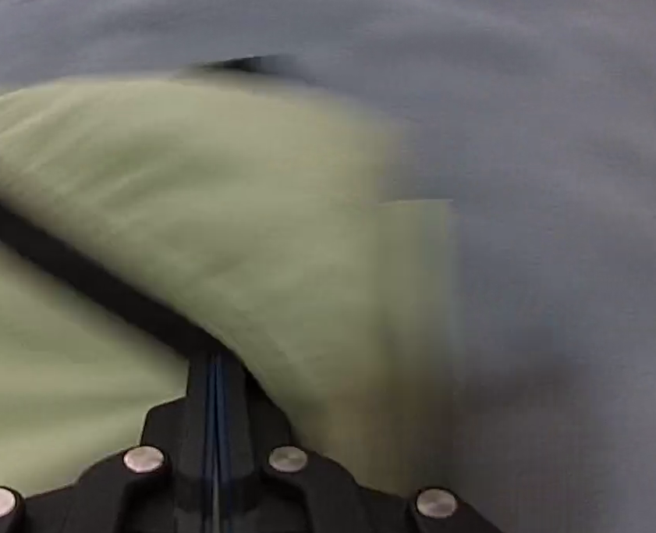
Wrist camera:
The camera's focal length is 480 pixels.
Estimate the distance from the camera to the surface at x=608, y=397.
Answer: 11.4 cm.
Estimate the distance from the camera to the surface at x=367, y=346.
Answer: 11.7 cm.
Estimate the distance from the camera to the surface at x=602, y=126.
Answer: 15.4 cm.
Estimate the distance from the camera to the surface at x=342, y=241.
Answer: 12.4 cm.
